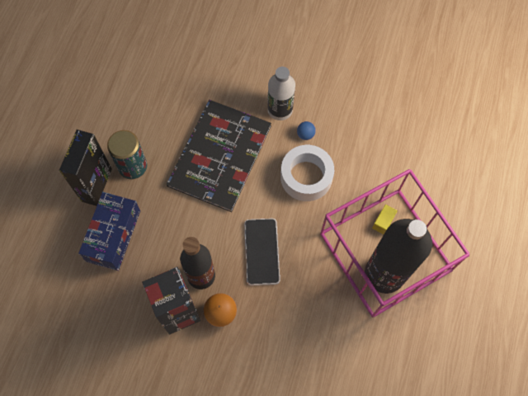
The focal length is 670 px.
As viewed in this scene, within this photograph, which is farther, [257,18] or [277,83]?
[257,18]

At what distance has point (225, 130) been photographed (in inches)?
60.07

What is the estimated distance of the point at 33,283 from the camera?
1.414 m

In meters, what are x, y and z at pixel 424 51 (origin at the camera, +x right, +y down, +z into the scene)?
(0.388, -0.354, 1.620)

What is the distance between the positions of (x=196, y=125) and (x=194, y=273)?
1.300ft

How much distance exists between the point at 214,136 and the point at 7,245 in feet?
1.666

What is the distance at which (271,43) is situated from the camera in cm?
162.5

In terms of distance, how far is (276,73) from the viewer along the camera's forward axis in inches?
55.51

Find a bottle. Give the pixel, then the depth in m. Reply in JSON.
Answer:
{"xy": [398, 255], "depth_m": 1.186}

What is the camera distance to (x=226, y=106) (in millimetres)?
1547

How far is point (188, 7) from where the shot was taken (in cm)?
166.0

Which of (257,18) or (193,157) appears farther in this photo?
(257,18)

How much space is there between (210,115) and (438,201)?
0.549 m

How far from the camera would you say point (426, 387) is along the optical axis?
52.97 inches

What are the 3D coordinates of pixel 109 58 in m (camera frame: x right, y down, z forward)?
(-0.371, -0.335, 1.607)

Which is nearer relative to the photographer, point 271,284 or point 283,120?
point 271,284

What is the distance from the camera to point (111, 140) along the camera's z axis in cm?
139.7

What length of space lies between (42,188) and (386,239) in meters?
0.773
